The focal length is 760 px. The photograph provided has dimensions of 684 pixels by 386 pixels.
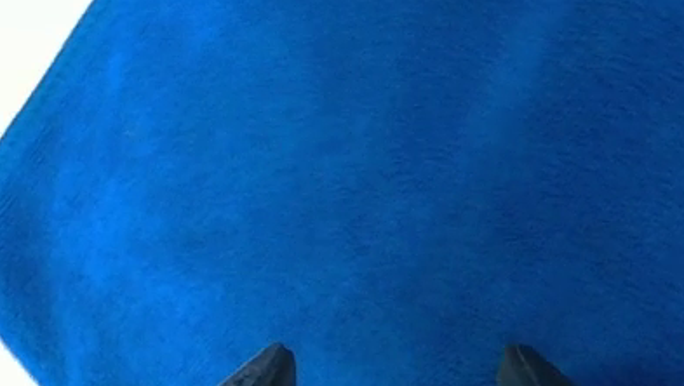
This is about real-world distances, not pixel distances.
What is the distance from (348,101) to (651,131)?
6.1 centimetres

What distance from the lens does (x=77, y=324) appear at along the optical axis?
0.198 m

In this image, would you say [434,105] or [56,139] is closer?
[434,105]

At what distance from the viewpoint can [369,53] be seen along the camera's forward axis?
15.7cm

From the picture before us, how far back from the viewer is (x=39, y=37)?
0.669ft

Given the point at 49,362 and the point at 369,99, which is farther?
the point at 49,362

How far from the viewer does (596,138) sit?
140 millimetres

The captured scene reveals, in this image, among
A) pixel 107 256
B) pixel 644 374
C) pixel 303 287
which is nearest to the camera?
pixel 644 374

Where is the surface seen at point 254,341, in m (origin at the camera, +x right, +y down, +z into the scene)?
(-0.020, 0.035, 0.177)

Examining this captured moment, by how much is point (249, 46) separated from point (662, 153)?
0.291 feet

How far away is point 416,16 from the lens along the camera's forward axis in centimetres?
15.1

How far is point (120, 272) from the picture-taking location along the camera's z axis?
0.191m

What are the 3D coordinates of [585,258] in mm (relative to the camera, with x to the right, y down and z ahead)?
(48, 13, 144)

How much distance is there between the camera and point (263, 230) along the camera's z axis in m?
0.172

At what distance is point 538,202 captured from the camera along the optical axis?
14.6cm

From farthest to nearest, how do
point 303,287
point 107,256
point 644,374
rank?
point 107,256, point 303,287, point 644,374

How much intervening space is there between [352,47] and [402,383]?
7.3 centimetres

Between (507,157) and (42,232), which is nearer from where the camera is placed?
(507,157)

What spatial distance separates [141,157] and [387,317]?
6.9 cm

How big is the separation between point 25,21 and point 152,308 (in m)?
0.082

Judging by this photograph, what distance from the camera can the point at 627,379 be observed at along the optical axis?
0.143 meters

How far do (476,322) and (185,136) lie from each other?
0.256 ft

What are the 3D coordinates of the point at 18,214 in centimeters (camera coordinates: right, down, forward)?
(-8.2, 0.6, 20.1)
